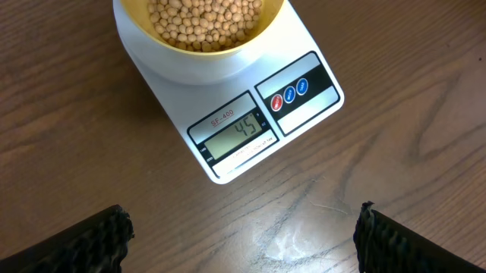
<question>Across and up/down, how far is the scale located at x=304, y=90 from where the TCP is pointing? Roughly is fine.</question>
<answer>6 centimetres to the right, 1 centimetre up</answer>
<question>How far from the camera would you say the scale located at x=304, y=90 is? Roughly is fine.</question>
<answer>23 centimetres</answer>
